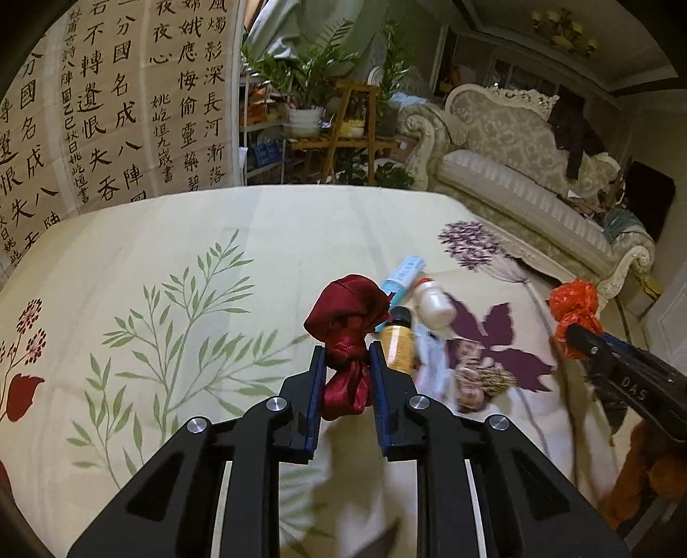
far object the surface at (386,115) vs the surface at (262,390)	the surface at (386,115)
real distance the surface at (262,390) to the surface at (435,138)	158.1 cm
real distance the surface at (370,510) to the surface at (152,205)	41.0 cm
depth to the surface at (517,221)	126.3 cm
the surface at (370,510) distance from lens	10.3 cm
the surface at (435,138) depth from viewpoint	128.9 cm
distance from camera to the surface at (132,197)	58.0 cm
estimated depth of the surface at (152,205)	28.2 cm
